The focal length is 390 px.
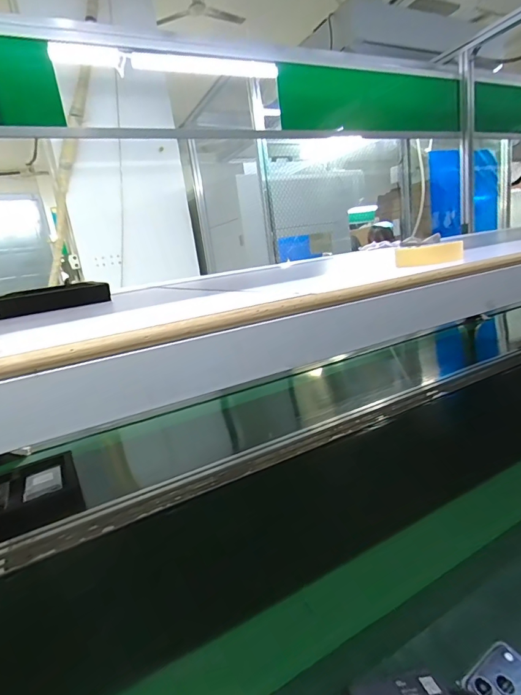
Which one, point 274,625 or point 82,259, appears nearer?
point 274,625

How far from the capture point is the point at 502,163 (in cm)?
234.2

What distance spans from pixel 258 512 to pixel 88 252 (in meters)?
2.13

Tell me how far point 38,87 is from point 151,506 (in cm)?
109.1

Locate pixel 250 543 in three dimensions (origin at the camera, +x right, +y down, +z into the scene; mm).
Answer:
(-20, 396, 792)

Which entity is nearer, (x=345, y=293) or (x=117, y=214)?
(x=345, y=293)

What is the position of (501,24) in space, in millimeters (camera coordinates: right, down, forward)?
(740, -992, 1205)

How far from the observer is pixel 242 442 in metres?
2.75

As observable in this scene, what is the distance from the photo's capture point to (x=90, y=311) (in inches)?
28.85

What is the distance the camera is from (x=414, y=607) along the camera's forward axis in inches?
19.77

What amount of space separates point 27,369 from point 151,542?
0.61 m

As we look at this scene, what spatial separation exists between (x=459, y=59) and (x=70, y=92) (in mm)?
1889

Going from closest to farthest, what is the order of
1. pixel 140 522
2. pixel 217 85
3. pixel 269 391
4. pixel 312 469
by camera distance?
1. pixel 140 522
2. pixel 312 469
3. pixel 269 391
4. pixel 217 85

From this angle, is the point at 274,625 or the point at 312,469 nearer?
the point at 274,625

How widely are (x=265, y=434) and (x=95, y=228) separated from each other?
1.61 m

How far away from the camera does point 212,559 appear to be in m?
0.78

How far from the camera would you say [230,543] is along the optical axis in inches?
31.13

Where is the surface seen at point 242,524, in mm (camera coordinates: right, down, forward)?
(-37, 360, 798)

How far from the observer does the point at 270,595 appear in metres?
0.77

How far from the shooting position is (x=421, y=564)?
0.61 meters

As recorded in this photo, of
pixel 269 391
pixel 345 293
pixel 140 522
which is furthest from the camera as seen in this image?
pixel 269 391

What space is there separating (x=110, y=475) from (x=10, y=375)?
2.45m

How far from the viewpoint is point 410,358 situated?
2262mm
